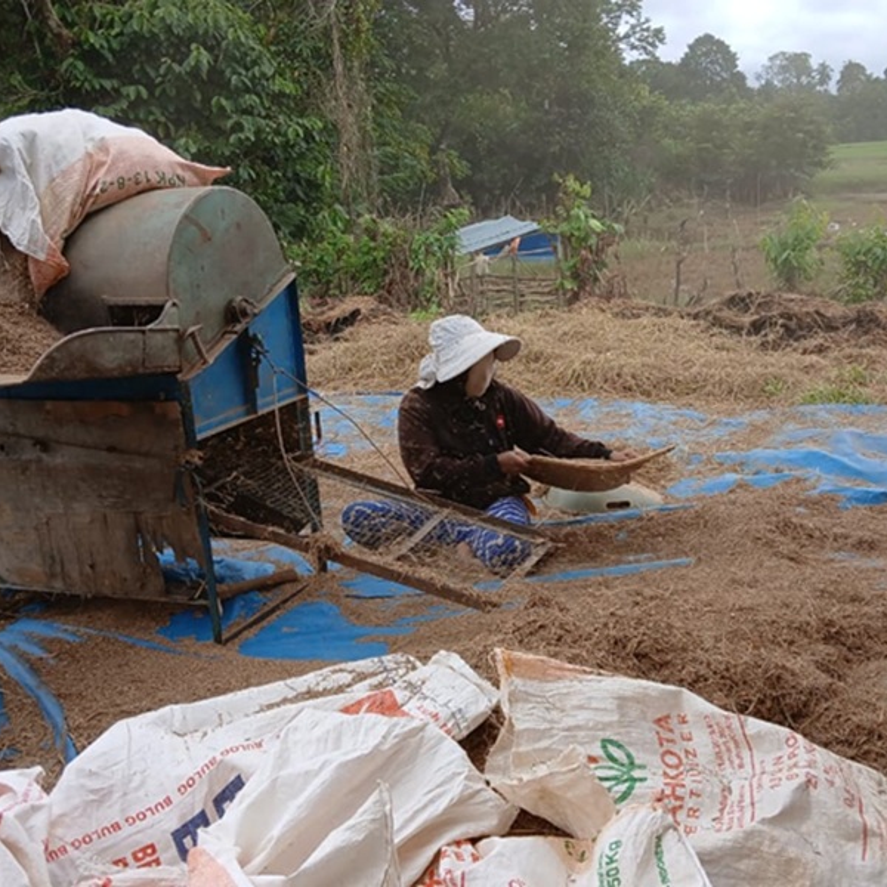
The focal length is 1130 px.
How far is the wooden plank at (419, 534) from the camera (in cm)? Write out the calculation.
Edge pixels: (390, 561), (445, 511)
Physical size ≈ 26.5 cm
Size in pixels = √((445 - 390)² + (561 - 511)²) = 74 px
Depth = focal length × physical size / size in pixels = 1130 × 26.5 / 74 = 404.7 cm
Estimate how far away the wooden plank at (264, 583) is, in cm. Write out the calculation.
Edge pixels: (217, 593), (299, 573)
Physical size ≈ 30.5 cm
Size in pixels = √((299 - 217)² + (593 - 573)²) = 84 px
Depth = focal length × physical size / size in pixels = 1130 × 30.5 / 84 = 410.3 cm
